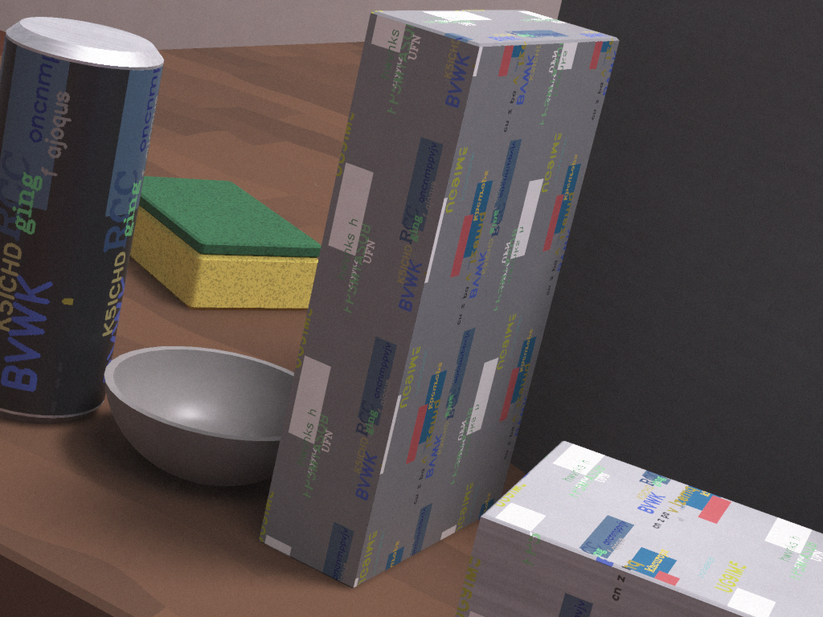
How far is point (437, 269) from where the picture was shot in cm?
48.9

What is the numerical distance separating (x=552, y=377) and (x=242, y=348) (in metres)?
0.145

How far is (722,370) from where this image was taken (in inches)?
21.81

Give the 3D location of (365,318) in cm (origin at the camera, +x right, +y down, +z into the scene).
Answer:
(-1.4, 0.3, 49.7)

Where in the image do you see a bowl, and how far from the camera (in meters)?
(203,405), 0.603 meters

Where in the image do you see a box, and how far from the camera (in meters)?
(432,281), 0.489 meters

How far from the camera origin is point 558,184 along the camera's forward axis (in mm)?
543

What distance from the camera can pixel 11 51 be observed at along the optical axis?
54.6 centimetres

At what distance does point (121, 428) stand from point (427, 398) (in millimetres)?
111

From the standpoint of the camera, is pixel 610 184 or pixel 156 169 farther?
pixel 156 169

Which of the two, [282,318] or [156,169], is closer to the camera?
[282,318]

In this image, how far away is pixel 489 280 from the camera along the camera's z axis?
0.523 m

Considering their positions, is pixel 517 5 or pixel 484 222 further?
pixel 517 5

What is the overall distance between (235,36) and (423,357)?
4110mm

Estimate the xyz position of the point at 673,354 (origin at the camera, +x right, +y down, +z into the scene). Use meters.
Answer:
(0.090, 0.016, 0.572)

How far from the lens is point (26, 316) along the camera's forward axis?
563 mm

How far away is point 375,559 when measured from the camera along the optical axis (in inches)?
20.55

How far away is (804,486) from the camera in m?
0.527

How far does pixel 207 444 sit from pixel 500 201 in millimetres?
123
